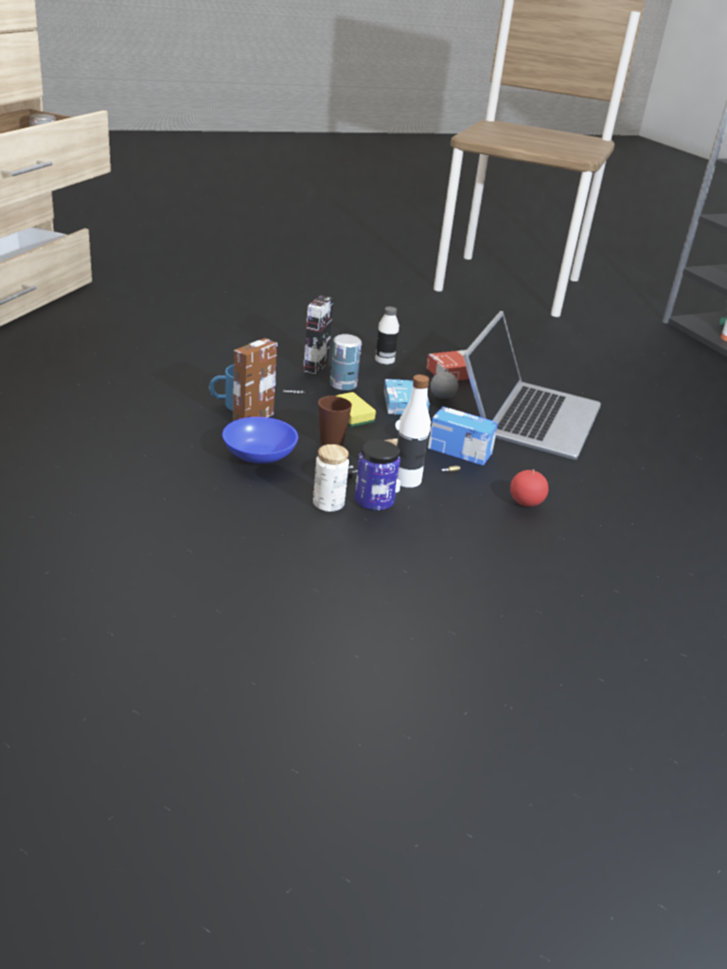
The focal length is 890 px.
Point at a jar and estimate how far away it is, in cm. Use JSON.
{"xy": [377, 474], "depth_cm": 168.4}
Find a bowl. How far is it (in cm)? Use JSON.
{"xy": [259, 439], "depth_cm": 190.7}
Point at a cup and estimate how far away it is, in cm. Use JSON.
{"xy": [333, 419], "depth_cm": 187.7}
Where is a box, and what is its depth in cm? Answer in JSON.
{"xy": [254, 379], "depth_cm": 191.8}
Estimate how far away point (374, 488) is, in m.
1.701
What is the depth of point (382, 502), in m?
1.721
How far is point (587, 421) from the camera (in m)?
2.124
